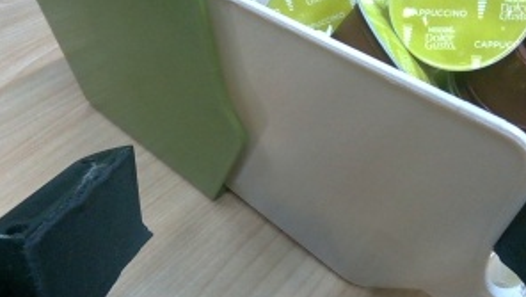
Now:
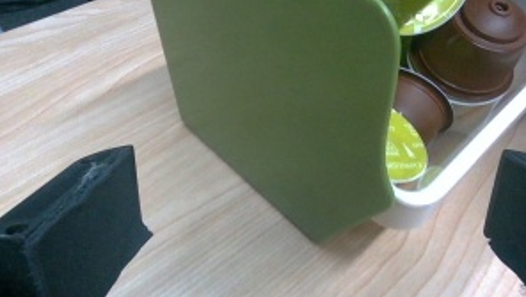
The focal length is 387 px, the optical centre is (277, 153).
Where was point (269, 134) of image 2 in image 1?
[144, 92]
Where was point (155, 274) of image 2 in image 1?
hidden
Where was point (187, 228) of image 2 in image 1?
hidden
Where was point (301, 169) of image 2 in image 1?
[175, 122]
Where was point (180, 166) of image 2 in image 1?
[83, 143]
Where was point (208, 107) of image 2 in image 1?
[98, 79]
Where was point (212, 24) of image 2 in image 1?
out of view
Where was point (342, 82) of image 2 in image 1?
[167, 20]
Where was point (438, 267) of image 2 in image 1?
hidden
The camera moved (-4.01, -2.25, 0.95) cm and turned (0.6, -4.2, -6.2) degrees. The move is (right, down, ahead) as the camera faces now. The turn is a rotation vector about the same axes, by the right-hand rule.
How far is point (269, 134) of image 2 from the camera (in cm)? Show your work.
In image 1: (144, 92)
Lens distortion: small
With the camera's turn undone = (144, 92) rotated by (-0.6, 4.2, 6.2) degrees = (182, 85)
Disparity in x = 182 − 269 = -87 px
Pixels from centre = 182 − 277 = -95 px
Depth = (focal length × move right − pixels from centre × move ahead) / disparity = (387 × (-4.01) − (-95) × 0.95) / (-87) = (-1551.87 − (-90.25)) / (-87) = -1461.62 / (-87) = 16.8 cm
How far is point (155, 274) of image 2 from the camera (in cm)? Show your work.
In image 1: hidden, so can't triangulate
Depth ≈ 18.1 cm
